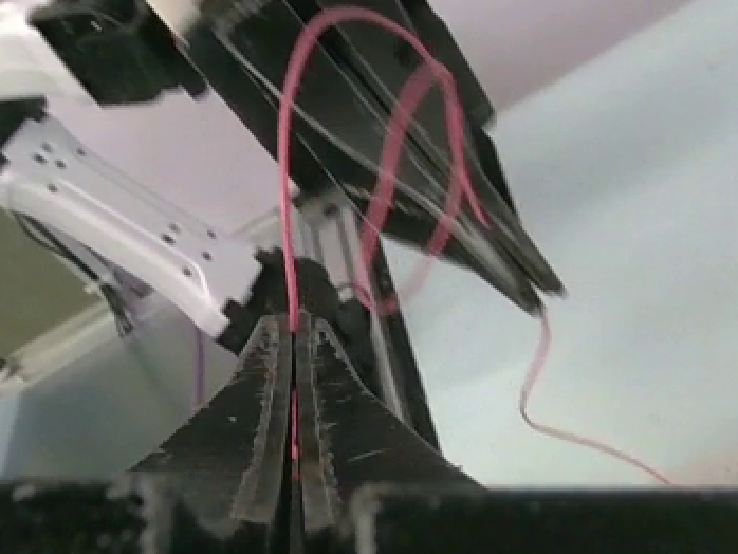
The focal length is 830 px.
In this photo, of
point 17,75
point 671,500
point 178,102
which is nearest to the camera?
point 671,500

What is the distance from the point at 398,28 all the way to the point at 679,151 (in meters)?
0.498

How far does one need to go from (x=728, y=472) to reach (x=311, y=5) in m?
0.320

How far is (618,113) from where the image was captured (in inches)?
29.27

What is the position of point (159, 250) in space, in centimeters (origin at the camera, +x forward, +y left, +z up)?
(56.8, 14.6, 1.9)

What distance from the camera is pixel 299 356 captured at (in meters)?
0.118

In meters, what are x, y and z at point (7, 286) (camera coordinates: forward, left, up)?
(1.510, 0.682, -0.018)

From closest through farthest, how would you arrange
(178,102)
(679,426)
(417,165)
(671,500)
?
(671,500), (417,165), (679,426), (178,102)

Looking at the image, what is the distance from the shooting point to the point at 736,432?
20.03 inches

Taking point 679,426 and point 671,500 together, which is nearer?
point 671,500

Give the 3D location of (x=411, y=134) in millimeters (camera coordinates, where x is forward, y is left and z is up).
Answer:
(245, -12, 42)

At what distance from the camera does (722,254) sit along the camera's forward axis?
1.945ft

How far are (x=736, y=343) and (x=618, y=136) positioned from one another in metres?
0.244

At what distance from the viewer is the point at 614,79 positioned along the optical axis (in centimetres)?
77.8

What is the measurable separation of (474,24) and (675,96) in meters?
0.217

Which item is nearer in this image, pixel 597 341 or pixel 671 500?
pixel 671 500

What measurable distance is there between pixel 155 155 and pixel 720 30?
57.0cm

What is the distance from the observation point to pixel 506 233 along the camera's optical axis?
0.241 m

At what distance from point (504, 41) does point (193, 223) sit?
1.392ft

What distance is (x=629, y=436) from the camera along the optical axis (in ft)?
1.777

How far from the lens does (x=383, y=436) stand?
0.297ft

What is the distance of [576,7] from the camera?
83.5 centimetres

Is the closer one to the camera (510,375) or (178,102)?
(510,375)
